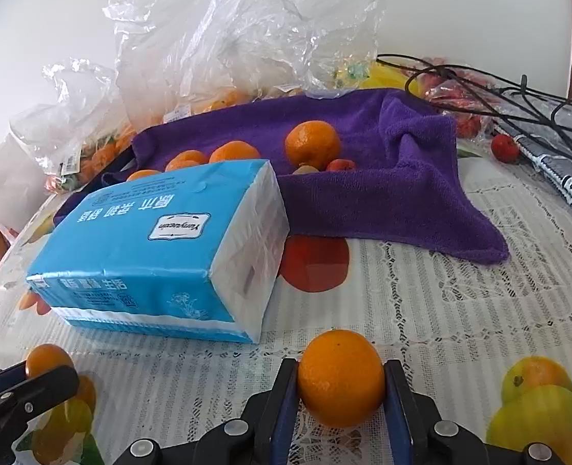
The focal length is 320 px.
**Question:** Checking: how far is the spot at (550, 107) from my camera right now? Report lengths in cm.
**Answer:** 26.0

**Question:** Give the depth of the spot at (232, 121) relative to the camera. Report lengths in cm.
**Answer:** 37.6

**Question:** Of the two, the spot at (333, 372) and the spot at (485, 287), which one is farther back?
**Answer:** spot at (485, 287)

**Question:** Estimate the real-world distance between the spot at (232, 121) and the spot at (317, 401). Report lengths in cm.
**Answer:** 35.3

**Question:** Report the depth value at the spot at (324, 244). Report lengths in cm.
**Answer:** 18.9

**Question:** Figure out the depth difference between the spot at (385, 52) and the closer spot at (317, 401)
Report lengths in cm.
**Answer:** 33.3

